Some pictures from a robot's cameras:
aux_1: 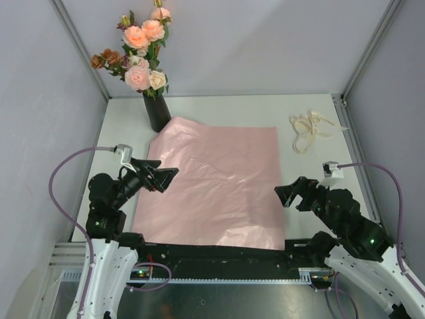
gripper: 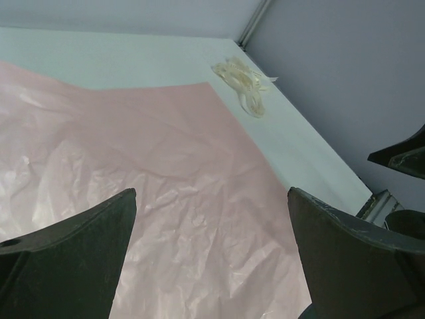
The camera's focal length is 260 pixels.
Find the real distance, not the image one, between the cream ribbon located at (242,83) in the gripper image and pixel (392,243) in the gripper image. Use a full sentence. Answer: The vector from the cream ribbon located at (242,83) in the gripper image to pixel (392,243) in the gripper image has a length of 74cm.
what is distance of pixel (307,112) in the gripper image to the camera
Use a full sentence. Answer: Relative to the camera, pixel (307,112) in the gripper image sits at a depth of 92cm.
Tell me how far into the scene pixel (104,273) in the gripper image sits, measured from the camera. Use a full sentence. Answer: As far as I can tell, pixel (104,273) in the gripper image is 10cm from the camera.
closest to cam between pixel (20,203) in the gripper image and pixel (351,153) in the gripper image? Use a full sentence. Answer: Of pixel (20,203) in the gripper image and pixel (351,153) in the gripper image, the one in front from the camera's view is pixel (20,203) in the gripper image.
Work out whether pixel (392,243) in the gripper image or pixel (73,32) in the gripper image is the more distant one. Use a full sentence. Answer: Comparing pixel (73,32) in the gripper image and pixel (392,243) in the gripper image, the more distant object is pixel (73,32) in the gripper image.
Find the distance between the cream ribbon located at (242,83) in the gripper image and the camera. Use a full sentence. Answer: The camera sees the cream ribbon located at (242,83) in the gripper image at a depth of 77cm.
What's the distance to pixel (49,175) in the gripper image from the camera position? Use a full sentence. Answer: Pixel (49,175) in the gripper image is at a depth of 33cm.
